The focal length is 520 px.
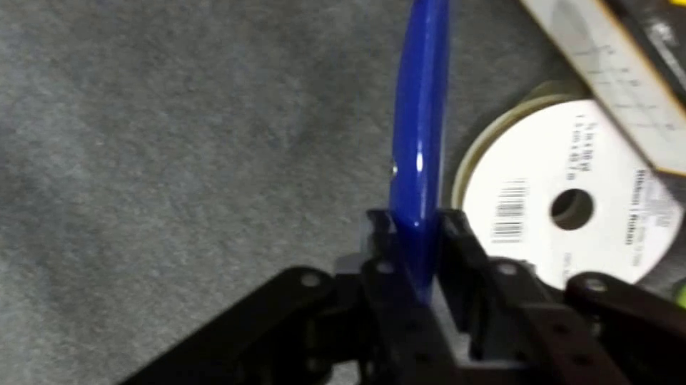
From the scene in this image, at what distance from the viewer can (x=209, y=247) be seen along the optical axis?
274 mm

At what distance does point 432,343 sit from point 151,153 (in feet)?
0.670

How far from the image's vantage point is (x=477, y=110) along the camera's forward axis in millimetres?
251

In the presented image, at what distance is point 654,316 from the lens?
0.364 feet

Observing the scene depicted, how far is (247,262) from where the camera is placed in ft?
0.906

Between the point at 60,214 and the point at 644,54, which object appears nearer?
the point at 644,54

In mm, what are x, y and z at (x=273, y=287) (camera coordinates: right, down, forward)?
(-16, 21, 116)

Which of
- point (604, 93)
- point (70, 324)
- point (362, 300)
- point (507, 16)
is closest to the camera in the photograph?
point (362, 300)

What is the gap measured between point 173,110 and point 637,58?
19.4 cm

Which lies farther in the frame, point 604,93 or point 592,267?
point 592,267

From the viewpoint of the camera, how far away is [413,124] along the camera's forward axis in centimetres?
16.1

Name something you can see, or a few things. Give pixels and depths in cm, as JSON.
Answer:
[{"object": "white ribbon spool", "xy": [572, 202], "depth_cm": 24.9}]

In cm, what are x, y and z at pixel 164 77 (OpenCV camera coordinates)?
(-8.5, -5.5, 24.6)

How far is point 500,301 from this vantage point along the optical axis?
11.5cm

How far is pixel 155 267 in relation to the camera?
27.8 centimetres

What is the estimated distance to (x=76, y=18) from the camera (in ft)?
0.781

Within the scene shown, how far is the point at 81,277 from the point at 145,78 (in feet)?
0.383

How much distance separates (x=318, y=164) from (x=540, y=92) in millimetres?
109
